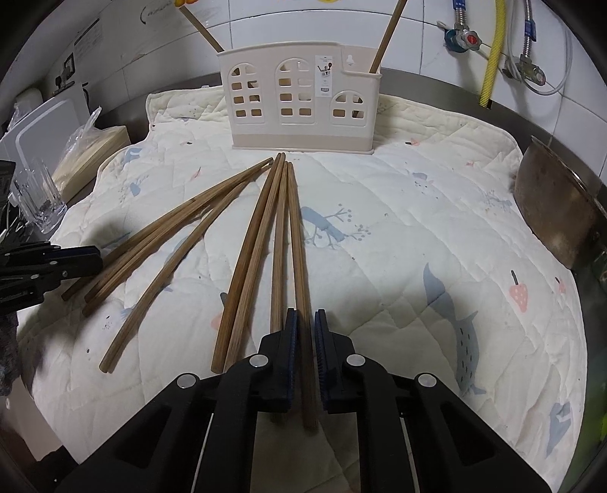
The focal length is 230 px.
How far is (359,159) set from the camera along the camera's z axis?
10.11 inches

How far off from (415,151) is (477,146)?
0.13m

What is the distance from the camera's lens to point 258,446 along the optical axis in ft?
0.27

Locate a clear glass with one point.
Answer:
[38,197]

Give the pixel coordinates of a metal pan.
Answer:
(554, 212)

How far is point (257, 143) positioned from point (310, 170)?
0.10m

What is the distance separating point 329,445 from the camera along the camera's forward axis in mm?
83

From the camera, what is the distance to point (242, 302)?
0.13 m

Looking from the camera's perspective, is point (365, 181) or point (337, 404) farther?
point (365, 181)

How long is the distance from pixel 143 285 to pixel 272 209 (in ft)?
0.40

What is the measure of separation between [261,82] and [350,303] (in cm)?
25.4

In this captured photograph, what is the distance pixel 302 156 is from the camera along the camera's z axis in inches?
10.32

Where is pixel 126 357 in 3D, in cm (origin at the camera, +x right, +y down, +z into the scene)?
(-11.3, 6.4, 10.8)

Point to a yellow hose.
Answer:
(493, 49)

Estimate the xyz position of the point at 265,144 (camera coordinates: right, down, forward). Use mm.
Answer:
(-49, -148, 277)

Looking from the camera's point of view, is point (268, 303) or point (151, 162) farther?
point (151, 162)

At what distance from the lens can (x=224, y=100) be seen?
1.076ft

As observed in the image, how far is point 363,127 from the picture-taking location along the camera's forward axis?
0.24 meters

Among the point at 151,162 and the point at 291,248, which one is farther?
the point at 151,162

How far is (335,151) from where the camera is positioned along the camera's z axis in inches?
10.55
